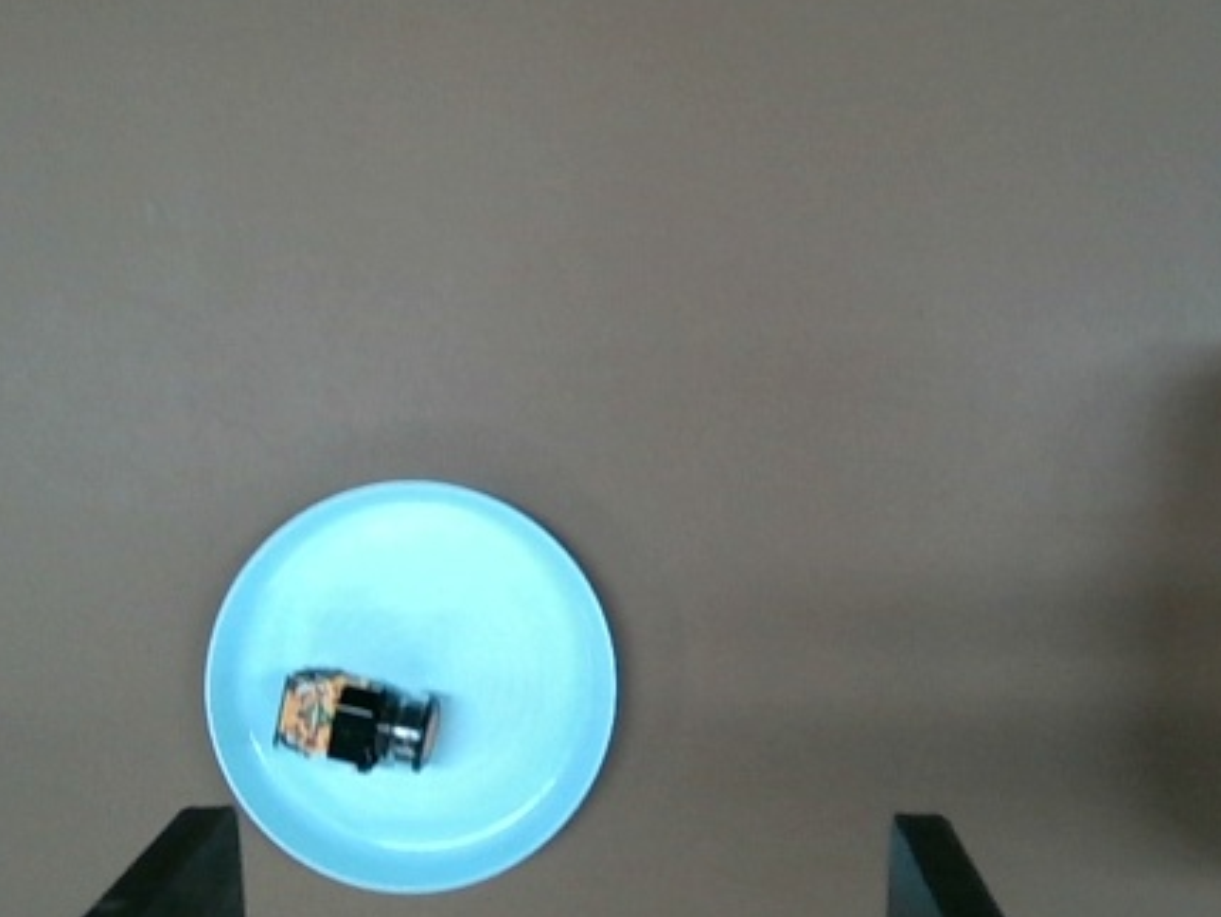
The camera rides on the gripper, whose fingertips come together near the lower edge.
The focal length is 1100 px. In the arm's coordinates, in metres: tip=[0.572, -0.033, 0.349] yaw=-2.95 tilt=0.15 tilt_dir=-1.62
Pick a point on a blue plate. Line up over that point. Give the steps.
Blue plate: pixel (413, 586)
Going straight down, the gripper lands at: (587, 638)
Error right in the image ≈ -0.082 m
Error up in the image ≈ 0.026 m
Image right, in the arm's axes = (cos(yaw), sin(yaw)) = (cos(-2.95), sin(-2.95)) = (-0.982, -0.190)
Image up, in the arm's axes = (-sin(yaw), cos(yaw)) = (0.190, -0.982)
Move = error right · image right + error up · image up = -0.082 · (-0.982, -0.190) + 0.026 · (0.190, -0.982) = (0.085, -0.010) m
Target = tip + move = (0.572, -0.033) + (0.085, -0.010) = (0.657, -0.043) m
Length of the move = √(0.085² + (-0.010)²) = 0.086 m
Lined up before moving (within 0.02 m)? 0.086 ≥ 0.02, so no
